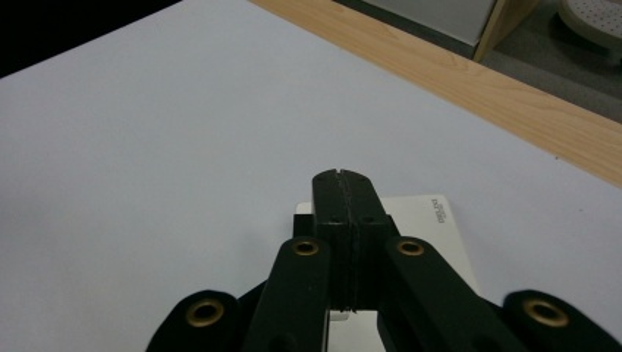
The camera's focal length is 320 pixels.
far object the spot at pixel (437,129) vs the spot at pixel (502,71): the spot at pixel (502,71)
more distant: the strip @ (433,226) or the spot at pixel (336,330): the strip @ (433,226)
depth reading for the spot at pixel (123,253): 19.1 centimeters
farther one between the spot at pixel (285,236) and the spot at pixel (459,18): the spot at pixel (459,18)
depth at the spot at pixel (429,44): 34.4 centimeters
Distance (the spot at pixel (123,253), the strip @ (433,226)): 18.0 centimeters
